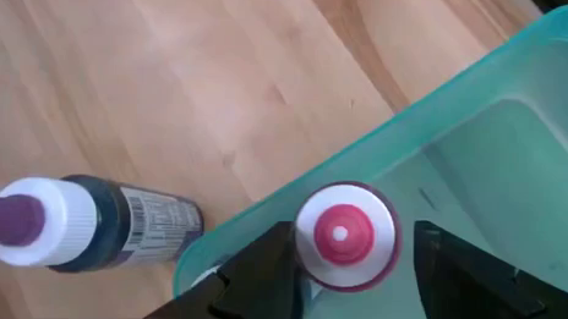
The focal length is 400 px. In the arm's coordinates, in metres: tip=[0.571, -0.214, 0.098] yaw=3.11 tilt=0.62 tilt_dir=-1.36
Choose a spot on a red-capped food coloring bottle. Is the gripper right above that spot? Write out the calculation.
Red-capped food coloring bottle: at (343, 237)
Going straight down, the gripper lands at: (356, 236)
Error right in the image ≈ -0.002 m
Error up in the image ≈ -0.001 m
Image right, in the arm's axes = (cos(yaw), sin(yaw)) = (cos(3.11), sin(3.11)) = (-1.000, 0.032)
Image up, in the arm's axes = (-sin(yaw), cos(yaw)) = (-0.032, -1.000)
Move = error right × image right + error up × image up = -0.002 × (-1.000, 0.032) + (-0.001) × (-0.032, -1.000) = (0.002, 0.001) m
Goal = tip + move = (0.571, -0.214) + (0.002, 0.001) = (0.573, -0.213) m
Length of the move = √(0.002² + 0.001²) = 0.002 m
Lined up (within 0.02 m)? 0.002 < 0.02, so yes
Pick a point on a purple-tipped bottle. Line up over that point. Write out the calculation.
Purple-tipped bottle: at (70, 223)
Going straight down, the gripper lands at: (356, 236)
Error right in the image ≈ -0.086 m
Error up in the image ≈ 0.004 m
Image right, in the arm's axes = (cos(yaw), sin(yaw)) = (cos(3.11), sin(3.11)) = (-1.000, 0.032)
Image up, in the arm's axes = (-sin(yaw), cos(yaw)) = (-0.032, -1.000)
Move = error right × image right + error up × image up = -0.086 × (-1.000, 0.032) + 0.004 × (-0.032, -1.000) = (0.086, -0.007) m
Goal = tip + move = (0.571, -0.214) + (0.086, -0.007) = (0.657, -0.221) m
Length of the move = √(0.086² + (-0.007)²) = 0.086 m
Lined up to begin with (within 0.02 m)? 0.086 ≥ 0.02, so no
